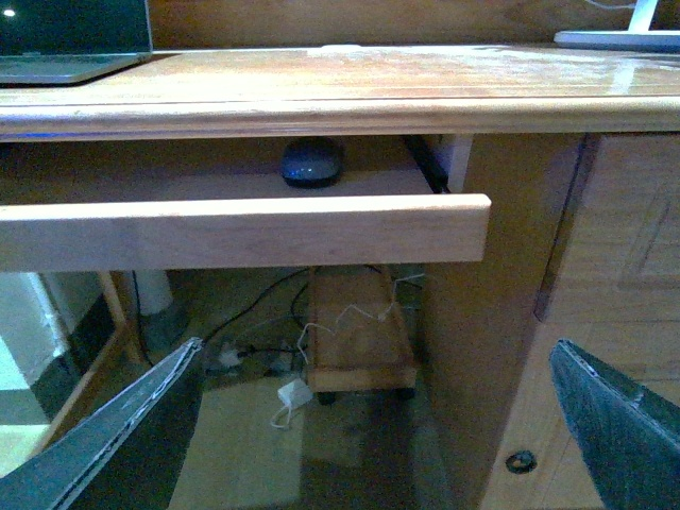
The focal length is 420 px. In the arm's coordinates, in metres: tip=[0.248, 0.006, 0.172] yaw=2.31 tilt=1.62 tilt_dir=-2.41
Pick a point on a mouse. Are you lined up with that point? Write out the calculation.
Mouse: at (310, 162)
Where the gripper would land if it went straight down: (373, 354)
Gap right in the picture ~ -0.031 m
Gap up in the picture ~ 0.250 m
Picture right, in the arm's axes = (cos(yaw), sin(yaw)) = (cos(2.31), sin(2.31)) = (-0.674, 0.739)
Picture up, in the arm's axes = (-sin(yaw), cos(yaw)) = (-0.739, -0.674)
Move = gap right * picture right + gap up * picture up = -0.031 * (-0.674, 0.739) + 0.250 * (-0.739, -0.674) = (-0.164, -0.191) m
Target = tip + move = (0.248, 0.006) + (-0.164, -0.191) = (0.084, -0.185) m
Length of the move = sqrt((-0.164)**2 + (-0.191)**2) = 0.252 m
Lined up (within 0.02 m)? 0.252 >= 0.02, so no
